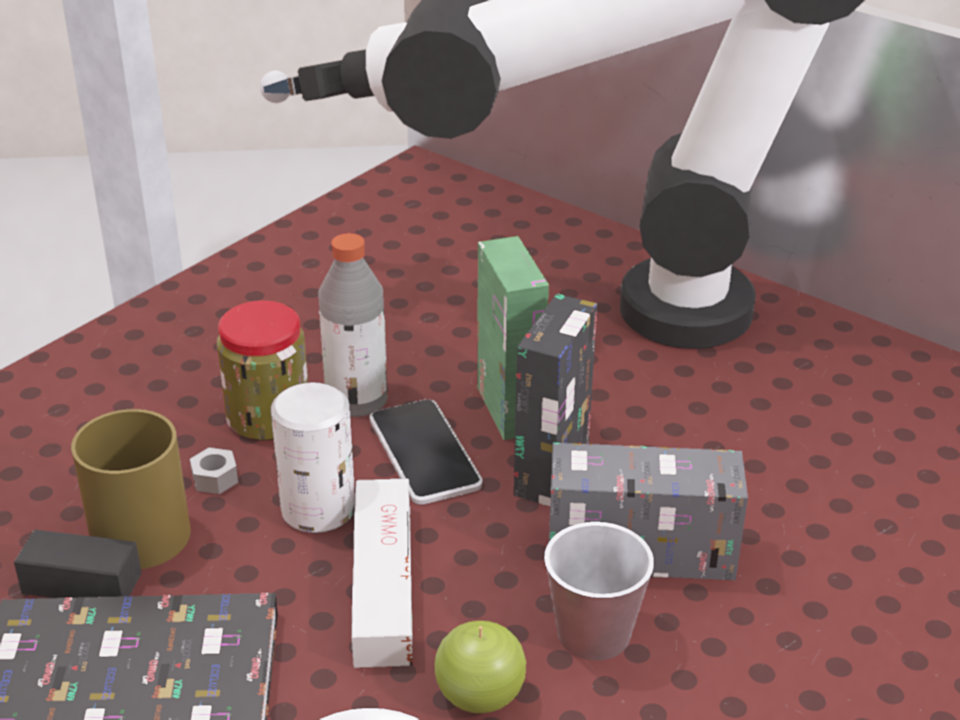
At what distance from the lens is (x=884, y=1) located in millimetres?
3464

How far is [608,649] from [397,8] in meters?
2.487

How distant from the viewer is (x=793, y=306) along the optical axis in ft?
5.160

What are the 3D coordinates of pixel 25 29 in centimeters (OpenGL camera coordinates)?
(-105.4, 76.6, -332.8)

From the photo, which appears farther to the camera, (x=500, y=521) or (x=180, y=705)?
(x=500, y=521)

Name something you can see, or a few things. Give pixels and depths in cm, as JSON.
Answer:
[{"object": "can", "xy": [313, 457], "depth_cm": 121.6}, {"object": "box", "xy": [505, 322], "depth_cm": 130.1}]

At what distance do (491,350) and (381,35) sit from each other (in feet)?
1.064

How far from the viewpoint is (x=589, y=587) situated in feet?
3.884

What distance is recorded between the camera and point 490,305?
1.343 meters

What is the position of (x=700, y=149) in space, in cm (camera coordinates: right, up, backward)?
(21.7, 20.7, -141.0)

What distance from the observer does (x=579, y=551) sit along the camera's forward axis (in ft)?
3.824

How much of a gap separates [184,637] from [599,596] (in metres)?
0.329

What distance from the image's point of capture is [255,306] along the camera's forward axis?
1.361 metres

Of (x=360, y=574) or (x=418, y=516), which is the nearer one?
(x=360, y=574)

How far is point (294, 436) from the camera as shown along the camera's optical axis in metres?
1.205

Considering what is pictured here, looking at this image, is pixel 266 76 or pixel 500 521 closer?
pixel 500 521

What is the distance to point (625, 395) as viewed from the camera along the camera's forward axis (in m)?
1.439

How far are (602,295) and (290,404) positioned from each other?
485 millimetres
